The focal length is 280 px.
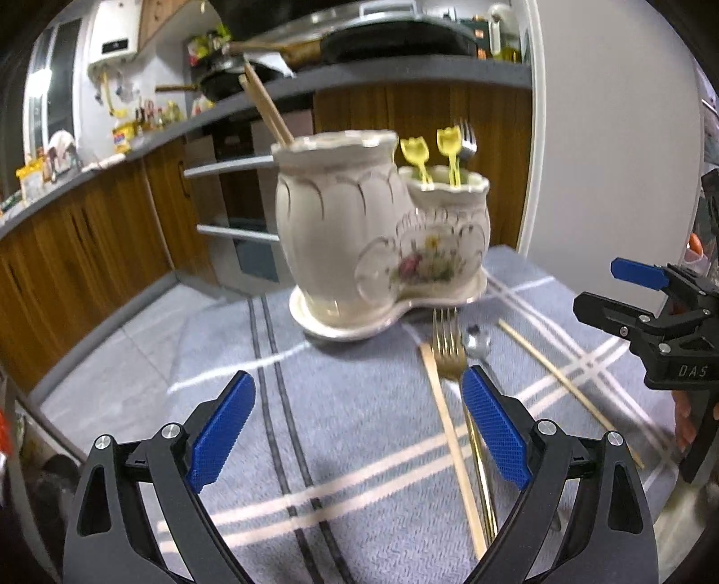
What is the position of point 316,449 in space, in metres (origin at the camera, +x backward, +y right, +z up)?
(-0.148, -0.026, -0.093)

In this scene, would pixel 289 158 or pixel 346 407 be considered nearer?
pixel 289 158

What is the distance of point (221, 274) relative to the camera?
1022 mm

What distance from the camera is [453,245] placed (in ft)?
0.629

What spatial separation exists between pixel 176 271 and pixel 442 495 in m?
1.564

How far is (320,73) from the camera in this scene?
0.407 meters

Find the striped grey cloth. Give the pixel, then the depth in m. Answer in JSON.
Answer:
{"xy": [314, 427], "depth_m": 0.162}

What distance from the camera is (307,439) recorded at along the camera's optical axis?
0.154m

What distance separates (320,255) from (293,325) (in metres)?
0.098

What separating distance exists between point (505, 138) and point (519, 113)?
54 mm

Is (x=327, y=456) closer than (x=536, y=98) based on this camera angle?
Yes

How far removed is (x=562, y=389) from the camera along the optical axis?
0.162m

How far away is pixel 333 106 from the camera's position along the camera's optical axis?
46.6cm

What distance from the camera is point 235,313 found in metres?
0.258

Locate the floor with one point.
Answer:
(112, 342)

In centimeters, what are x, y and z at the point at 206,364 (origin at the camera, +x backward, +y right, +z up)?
(-20.5, -13.0, -5.7)

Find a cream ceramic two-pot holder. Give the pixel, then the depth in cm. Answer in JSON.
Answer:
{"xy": [382, 234], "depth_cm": 16.5}

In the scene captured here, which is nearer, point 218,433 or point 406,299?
point 218,433

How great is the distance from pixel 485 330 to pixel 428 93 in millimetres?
413

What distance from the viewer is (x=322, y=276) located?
0.587 ft

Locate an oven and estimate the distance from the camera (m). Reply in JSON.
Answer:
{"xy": [233, 216], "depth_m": 0.790}

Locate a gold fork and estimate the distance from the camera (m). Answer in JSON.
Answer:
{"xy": [450, 355], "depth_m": 0.203}
